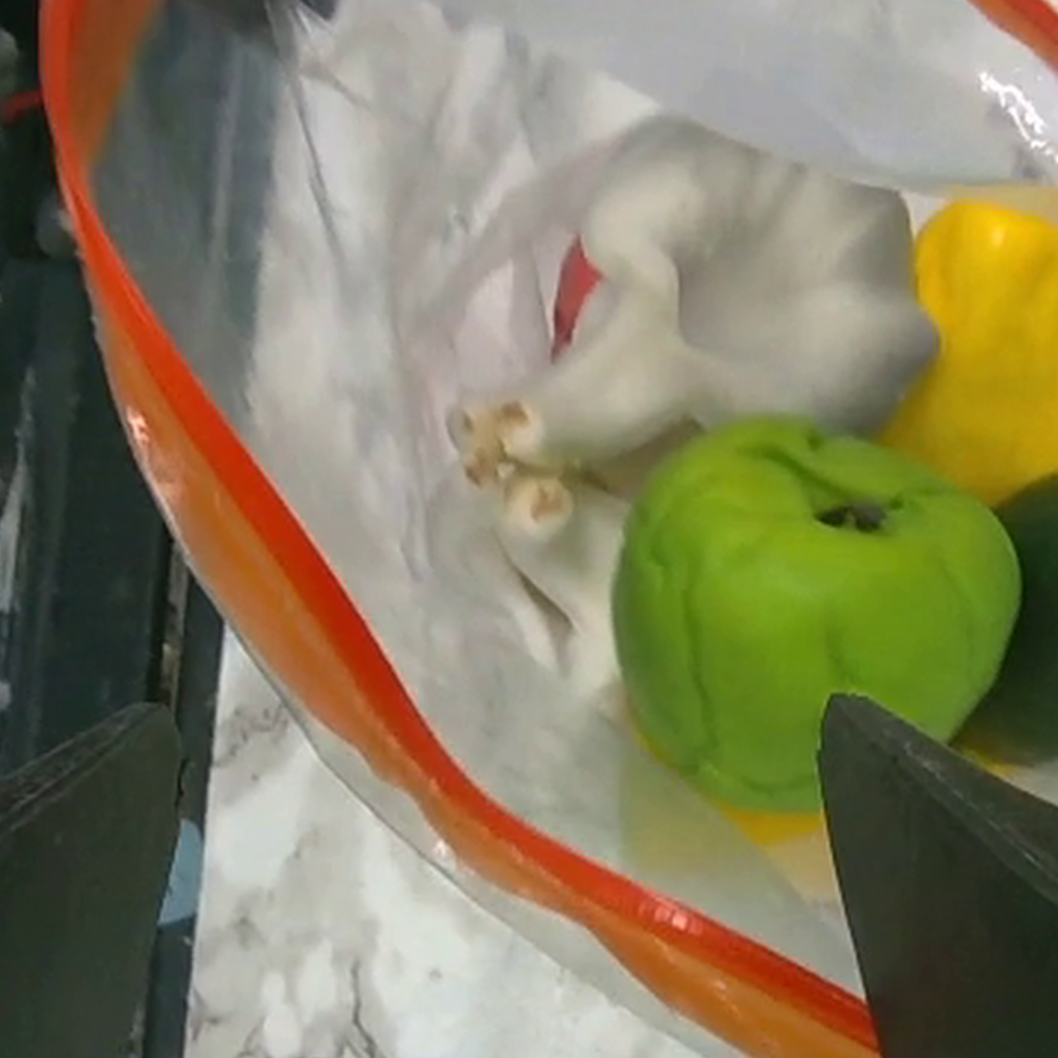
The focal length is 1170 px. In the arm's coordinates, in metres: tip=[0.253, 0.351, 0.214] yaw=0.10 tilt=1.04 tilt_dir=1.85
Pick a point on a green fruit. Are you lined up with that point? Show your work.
Green fruit: pixel (804, 567)
Going straight down, the gripper lands at: (725, 730)
Error right in the picture ≈ 0.037 m
Error up in the picture ≈ 0.024 m
Picture right, in the arm's axes = (cos(yaw), sin(yaw)) = (cos(0.10), sin(0.10)) = (0.995, 0.100)
Picture up, in the arm's axes = (-sin(yaw), cos(yaw)) = (-0.100, 0.995)
Move = error right · picture right + error up · picture up = 0.037 · (0.995, 0.100) + 0.024 · (-0.100, 0.995) = (0.034, 0.028) m
Target = tip + move = (0.253, 0.351) + (0.034, 0.028) = (0.287, 0.379) m
Length of the move = √(0.034² + 0.028²) = 0.044 m
Lined up (within 0.02 m)? 0.044 ≥ 0.02, so no
